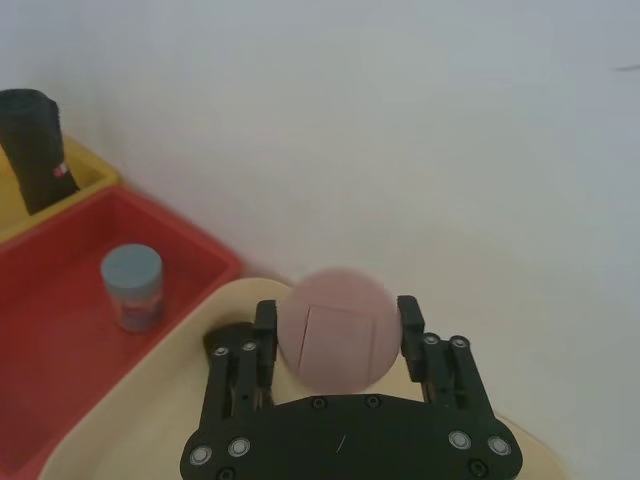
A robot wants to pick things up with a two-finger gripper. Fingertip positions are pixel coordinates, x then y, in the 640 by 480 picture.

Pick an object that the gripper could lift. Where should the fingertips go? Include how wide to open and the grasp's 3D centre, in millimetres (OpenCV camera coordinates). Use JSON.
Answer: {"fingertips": [[93, 294], [174, 276]], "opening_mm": 70, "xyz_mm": [-171, 42, 360]}

